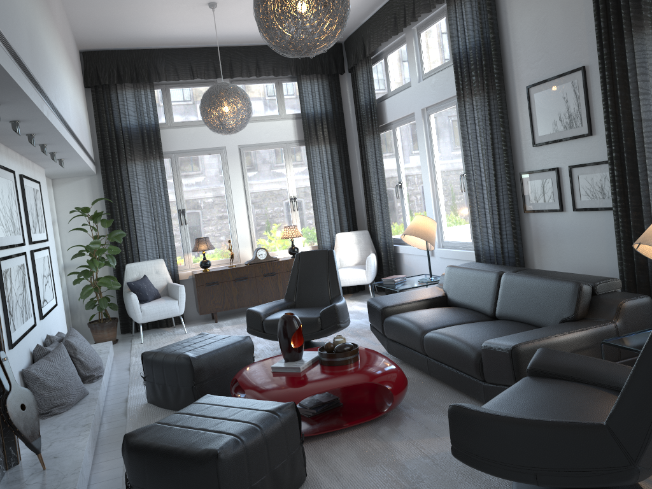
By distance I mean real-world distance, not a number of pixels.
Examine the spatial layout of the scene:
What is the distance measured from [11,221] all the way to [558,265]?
12.6 ft

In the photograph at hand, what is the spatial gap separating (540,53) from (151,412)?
3731mm

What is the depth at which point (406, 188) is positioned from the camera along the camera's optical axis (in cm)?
661

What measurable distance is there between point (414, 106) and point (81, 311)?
4.44m

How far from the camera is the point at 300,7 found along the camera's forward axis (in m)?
2.74

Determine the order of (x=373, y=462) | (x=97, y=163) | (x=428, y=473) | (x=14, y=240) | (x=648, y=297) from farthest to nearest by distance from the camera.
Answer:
(x=97, y=163), (x=14, y=240), (x=648, y=297), (x=373, y=462), (x=428, y=473)

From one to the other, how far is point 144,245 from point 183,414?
4.43m

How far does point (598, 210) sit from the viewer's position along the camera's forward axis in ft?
12.4

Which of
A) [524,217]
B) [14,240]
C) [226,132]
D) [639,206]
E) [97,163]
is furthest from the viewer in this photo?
[97,163]

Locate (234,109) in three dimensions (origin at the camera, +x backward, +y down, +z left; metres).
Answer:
(-5.39, -1.07, 0.87)

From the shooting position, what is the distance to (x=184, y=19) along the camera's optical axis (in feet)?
19.2

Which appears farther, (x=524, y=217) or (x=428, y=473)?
(x=524, y=217)

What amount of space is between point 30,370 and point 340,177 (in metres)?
4.72

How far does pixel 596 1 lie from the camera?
11.5 feet

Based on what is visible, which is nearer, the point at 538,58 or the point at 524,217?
the point at 538,58

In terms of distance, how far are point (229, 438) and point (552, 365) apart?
55.9 inches

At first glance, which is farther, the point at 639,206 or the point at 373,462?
the point at 639,206

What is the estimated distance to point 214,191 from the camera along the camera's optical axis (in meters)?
7.04

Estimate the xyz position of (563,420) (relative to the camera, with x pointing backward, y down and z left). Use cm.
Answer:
(-187, 66, -79)

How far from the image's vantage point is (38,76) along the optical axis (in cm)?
296

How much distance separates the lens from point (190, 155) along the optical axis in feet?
22.7

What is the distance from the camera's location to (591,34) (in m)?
3.68

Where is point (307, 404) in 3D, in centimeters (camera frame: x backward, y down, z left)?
(-334, 108, 11)
